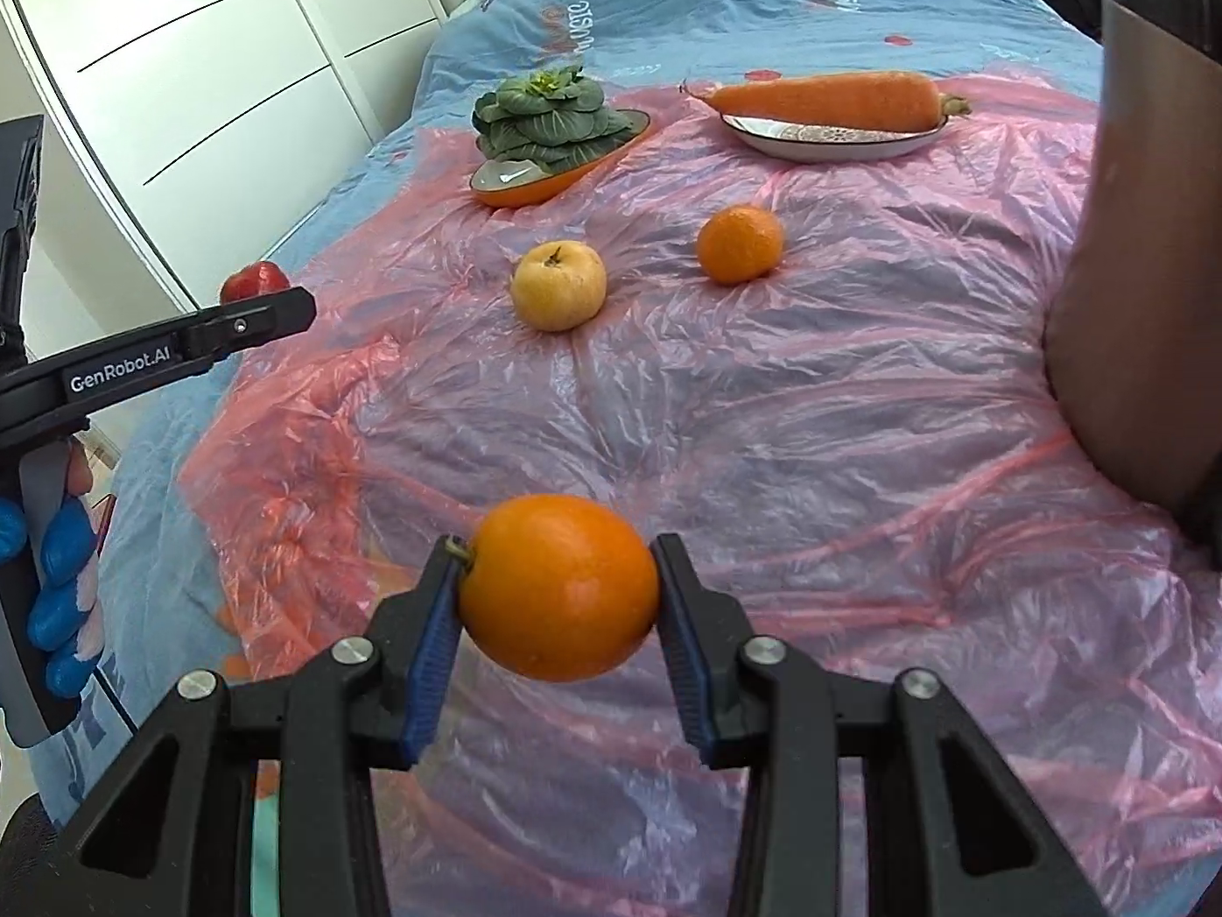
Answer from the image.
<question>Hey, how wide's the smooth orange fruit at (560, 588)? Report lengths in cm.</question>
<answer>3.6</answer>
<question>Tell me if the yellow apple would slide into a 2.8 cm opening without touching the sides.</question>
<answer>no</answer>
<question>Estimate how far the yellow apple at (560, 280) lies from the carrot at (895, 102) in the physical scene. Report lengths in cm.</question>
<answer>28.7</answer>
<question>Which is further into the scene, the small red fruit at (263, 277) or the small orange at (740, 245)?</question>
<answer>small orange</answer>
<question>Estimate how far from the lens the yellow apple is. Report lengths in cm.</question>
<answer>27.5</answer>
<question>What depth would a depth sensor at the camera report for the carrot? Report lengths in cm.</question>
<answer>28.4</answer>
